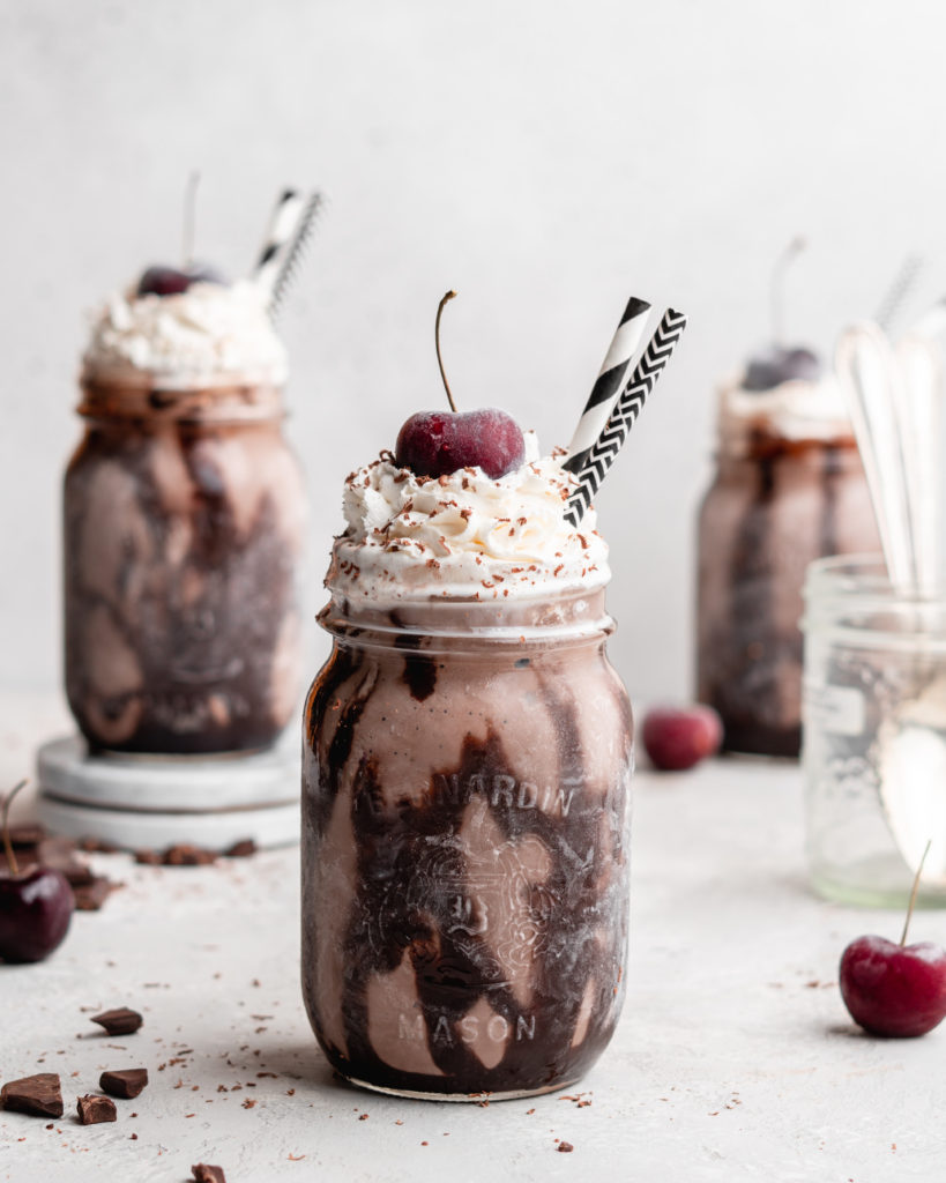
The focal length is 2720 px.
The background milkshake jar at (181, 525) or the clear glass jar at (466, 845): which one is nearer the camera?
the clear glass jar
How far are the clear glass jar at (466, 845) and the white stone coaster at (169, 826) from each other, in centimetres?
25.4 cm
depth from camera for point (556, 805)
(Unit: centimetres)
67.6 cm
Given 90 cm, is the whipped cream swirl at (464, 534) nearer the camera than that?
yes
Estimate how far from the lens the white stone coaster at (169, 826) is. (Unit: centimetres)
90.5 cm
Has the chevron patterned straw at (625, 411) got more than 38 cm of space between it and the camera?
yes
